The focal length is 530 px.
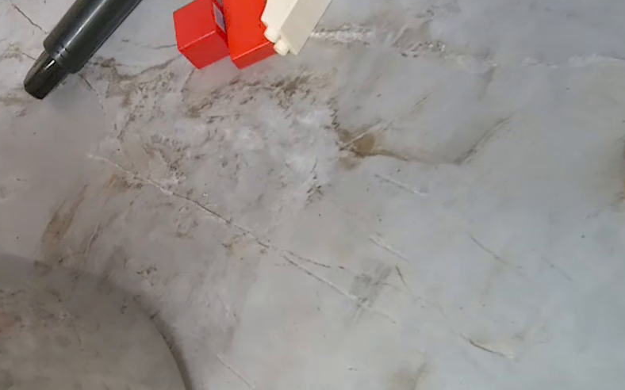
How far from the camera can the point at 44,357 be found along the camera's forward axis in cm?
20.0

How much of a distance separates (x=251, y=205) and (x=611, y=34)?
19.6 centimetres

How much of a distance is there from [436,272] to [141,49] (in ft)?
0.835

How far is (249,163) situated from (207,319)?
0.095 m

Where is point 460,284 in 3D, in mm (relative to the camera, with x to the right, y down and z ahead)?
(71, 43, 287)

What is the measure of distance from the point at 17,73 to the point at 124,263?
0.670 feet

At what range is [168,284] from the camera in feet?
1.101

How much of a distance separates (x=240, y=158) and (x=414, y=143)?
0.104 meters

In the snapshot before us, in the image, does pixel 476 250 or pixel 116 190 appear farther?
pixel 116 190

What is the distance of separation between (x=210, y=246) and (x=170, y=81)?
0.119 meters

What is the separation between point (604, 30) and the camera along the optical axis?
297 millimetres

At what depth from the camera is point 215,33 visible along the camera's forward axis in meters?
0.339

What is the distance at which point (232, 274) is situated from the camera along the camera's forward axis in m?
0.324

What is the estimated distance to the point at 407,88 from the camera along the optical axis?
0.319 m

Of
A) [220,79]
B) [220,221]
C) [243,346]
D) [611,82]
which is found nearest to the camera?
[611,82]

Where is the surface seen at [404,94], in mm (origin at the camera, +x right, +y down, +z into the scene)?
(47, -51, 319)

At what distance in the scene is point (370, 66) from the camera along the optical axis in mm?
329

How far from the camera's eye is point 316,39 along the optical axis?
34.4cm

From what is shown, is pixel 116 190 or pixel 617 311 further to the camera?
pixel 116 190

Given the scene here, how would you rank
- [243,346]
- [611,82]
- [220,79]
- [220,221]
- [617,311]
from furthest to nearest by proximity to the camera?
[220,79] → [220,221] → [243,346] → [611,82] → [617,311]

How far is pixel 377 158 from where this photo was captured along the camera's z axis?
31.5 centimetres

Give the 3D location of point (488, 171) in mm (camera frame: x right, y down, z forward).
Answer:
(85, -10, 296)

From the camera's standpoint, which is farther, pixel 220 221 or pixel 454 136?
pixel 220 221
